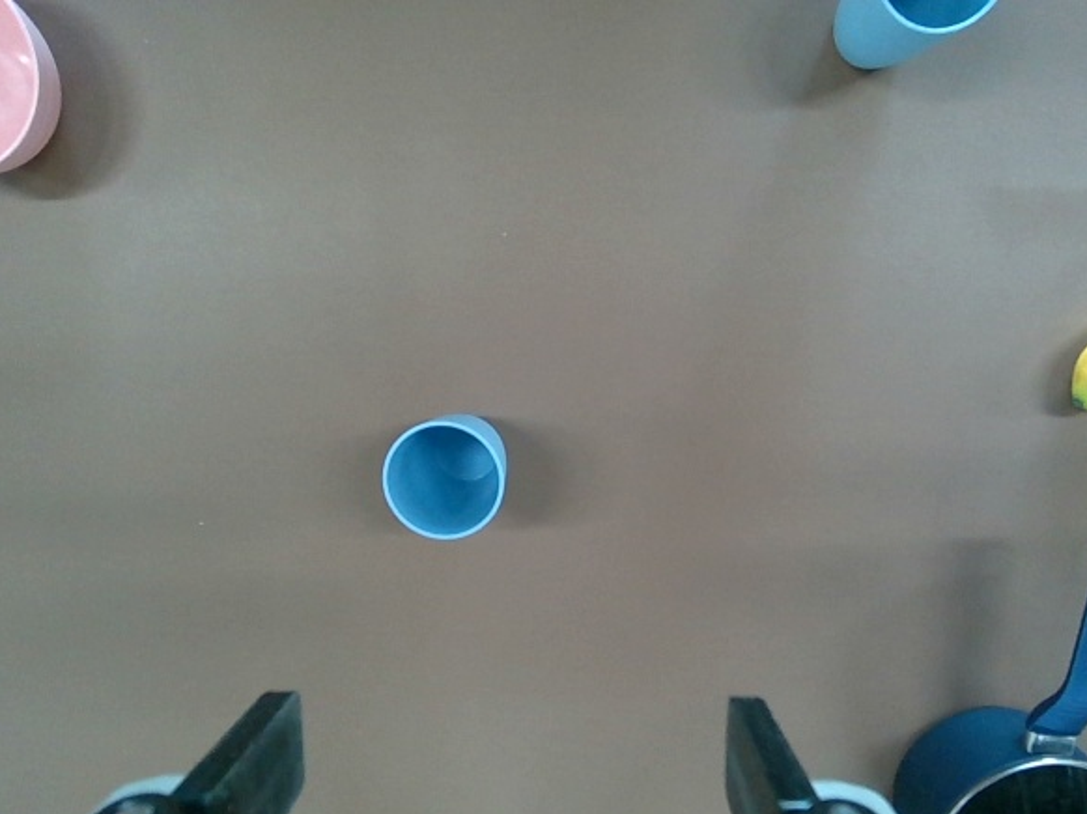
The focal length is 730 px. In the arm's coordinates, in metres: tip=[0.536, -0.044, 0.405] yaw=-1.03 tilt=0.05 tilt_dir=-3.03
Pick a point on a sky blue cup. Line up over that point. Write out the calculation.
Sky blue cup: at (445, 465)
Spot straight below the gripper: (561, 442)
Error right in the image ≈ -0.091 m
Error up in the image ≈ -0.017 m
Image right, in the arm's axes = (cos(yaw), sin(yaw)) = (cos(-1.03), sin(-1.03)) = (0.515, -0.857)
Image up, in the arm's axes = (-sin(yaw), cos(yaw)) = (0.857, 0.515)
Move = error right × image right + error up × image up = -0.091 × (0.515, -0.857) + (-0.017) × (0.857, 0.515) = (-0.061, 0.069) m
New position = tip + move = (0.536, -0.044) + (-0.061, 0.069) = (0.475, 0.025) m
Length of the move = √((-0.061)² + 0.069²) = 0.092 m
Lined up to begin with (within 0.02 m)? 0.092 ≥ 0.02, so no
